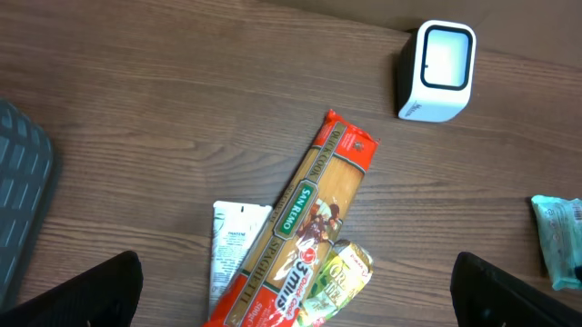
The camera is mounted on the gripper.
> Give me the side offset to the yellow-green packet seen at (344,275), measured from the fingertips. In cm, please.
6.0 centimeters right
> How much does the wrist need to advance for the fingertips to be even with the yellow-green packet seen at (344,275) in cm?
17.9 centimeters
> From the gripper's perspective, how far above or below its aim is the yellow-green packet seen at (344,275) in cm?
19.4 centimeters down
